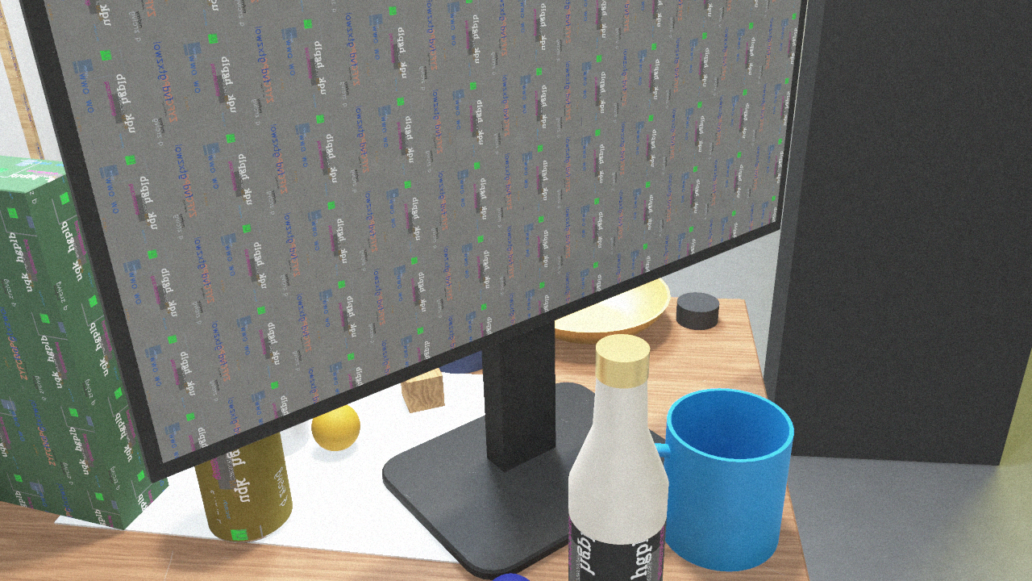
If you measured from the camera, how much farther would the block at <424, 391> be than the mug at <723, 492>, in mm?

212 mm

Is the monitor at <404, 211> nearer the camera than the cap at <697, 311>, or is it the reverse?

The monitor

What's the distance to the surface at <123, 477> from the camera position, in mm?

707 mm

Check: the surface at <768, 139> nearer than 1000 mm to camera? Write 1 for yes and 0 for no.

1

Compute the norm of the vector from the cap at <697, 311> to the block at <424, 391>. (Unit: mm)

313 mm

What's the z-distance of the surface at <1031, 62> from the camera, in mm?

1607 mm

